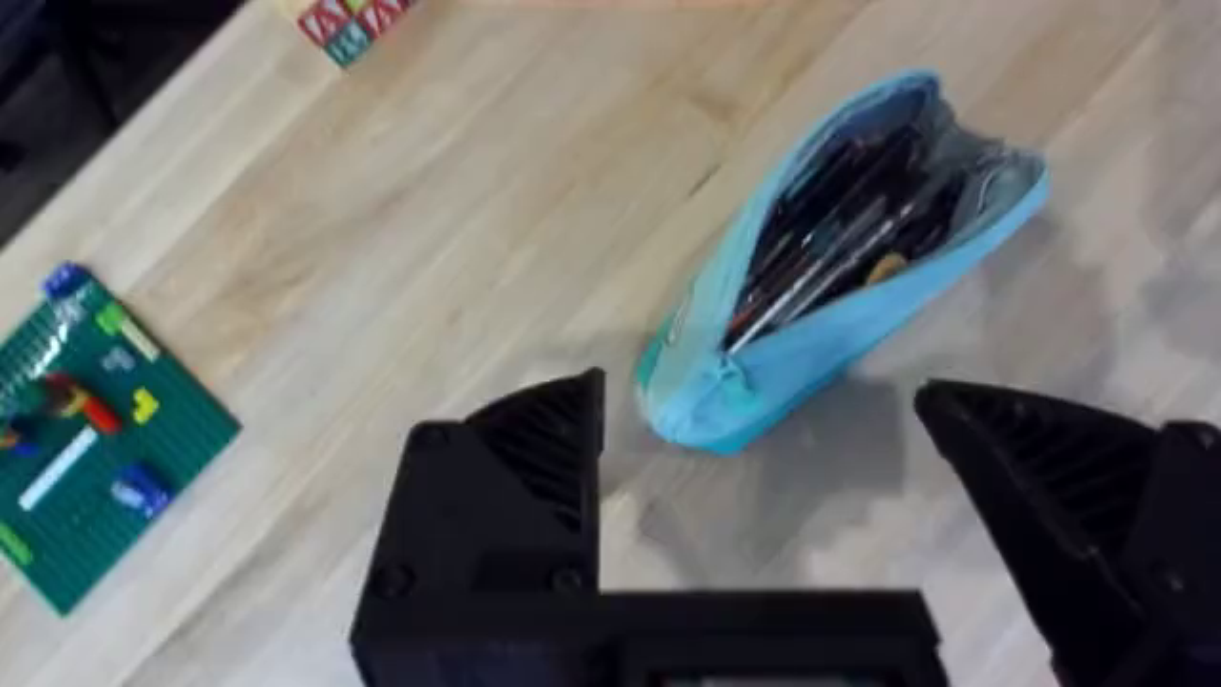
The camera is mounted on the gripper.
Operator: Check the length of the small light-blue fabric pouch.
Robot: approximately 22.8 cm
